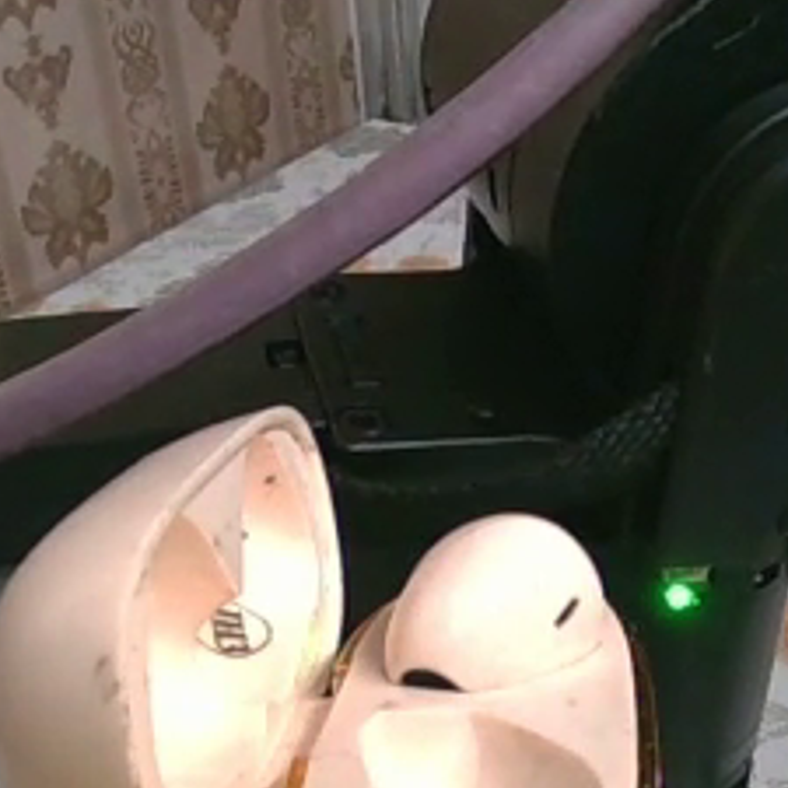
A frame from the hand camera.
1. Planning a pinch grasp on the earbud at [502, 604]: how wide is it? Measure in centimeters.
Maybe 1.6 centimeters.
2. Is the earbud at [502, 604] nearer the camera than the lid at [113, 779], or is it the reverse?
The lid sits closer.
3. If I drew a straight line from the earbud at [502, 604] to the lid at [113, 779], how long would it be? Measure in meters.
About 0.034 meters, straight-line.
